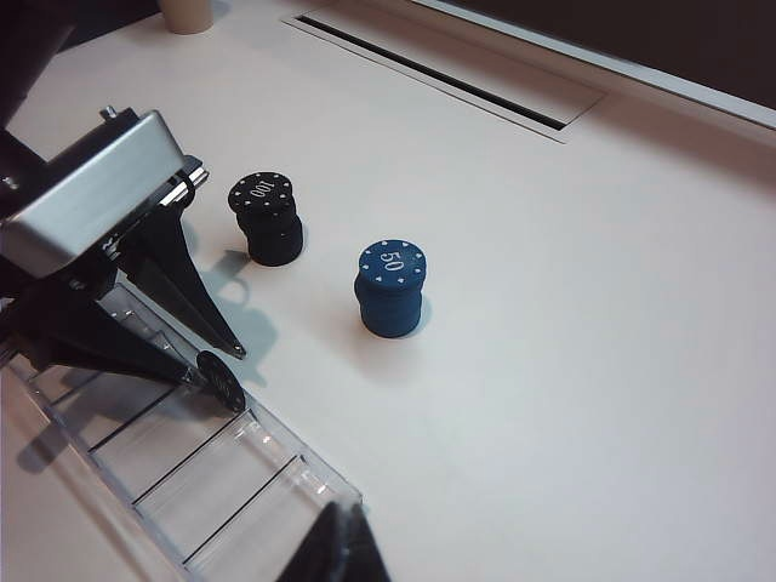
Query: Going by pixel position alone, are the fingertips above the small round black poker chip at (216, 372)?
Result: no
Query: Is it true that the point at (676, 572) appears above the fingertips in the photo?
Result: no
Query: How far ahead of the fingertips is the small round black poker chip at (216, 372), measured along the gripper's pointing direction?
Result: 6 inches
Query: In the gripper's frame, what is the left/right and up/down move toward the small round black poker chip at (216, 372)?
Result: left by 3 inches and down by 4 inches
